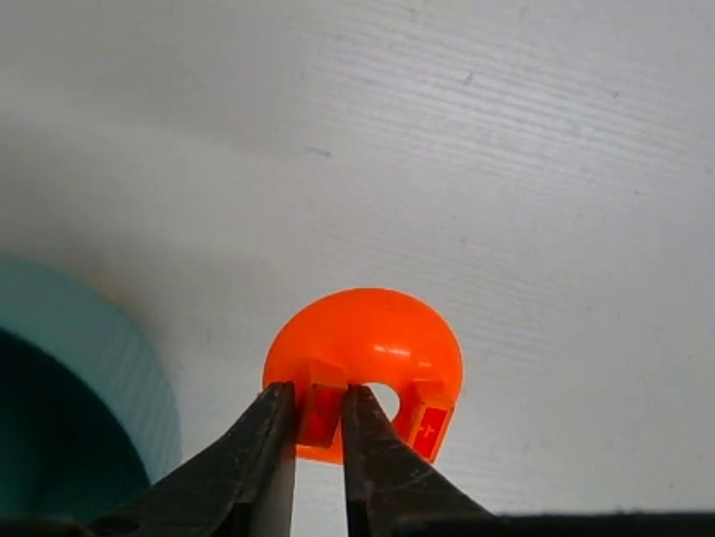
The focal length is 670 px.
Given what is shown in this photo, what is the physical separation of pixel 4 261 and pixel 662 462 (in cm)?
31.2

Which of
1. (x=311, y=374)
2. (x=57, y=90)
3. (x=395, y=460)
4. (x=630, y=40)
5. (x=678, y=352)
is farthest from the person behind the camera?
(x=678, y=352)

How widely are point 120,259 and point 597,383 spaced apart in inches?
8.73

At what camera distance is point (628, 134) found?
29.6cm

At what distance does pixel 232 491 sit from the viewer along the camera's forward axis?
0.08m

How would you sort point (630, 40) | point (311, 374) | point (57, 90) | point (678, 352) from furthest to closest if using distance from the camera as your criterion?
1. point (678, 352)
2. point (630, 40)
3. point (57, 90)
4. point (311, 374)

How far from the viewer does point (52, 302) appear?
0.21 metres

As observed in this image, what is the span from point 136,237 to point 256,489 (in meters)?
0.20

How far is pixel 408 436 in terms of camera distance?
0.15m

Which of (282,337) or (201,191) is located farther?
(201,191)

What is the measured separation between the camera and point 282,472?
0.12 metres

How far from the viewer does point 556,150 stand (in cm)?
29.2

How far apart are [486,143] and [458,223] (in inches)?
1.38

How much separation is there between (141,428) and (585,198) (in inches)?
8.22

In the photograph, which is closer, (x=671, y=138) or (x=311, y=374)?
(x=311, y=374)

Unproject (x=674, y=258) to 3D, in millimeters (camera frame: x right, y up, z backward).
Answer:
(145, 4, -311)

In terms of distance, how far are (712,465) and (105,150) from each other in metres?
0.32

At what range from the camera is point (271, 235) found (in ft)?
0.91

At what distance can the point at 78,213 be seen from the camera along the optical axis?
0.864 ft

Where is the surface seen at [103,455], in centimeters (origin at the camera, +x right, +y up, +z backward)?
(-9.4, -6.9, -24.0)

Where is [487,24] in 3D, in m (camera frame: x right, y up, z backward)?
(0.052, 0.097, -0.278)

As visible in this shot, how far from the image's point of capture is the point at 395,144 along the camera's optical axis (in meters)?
0.28

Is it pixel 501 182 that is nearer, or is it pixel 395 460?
pixel 395 460
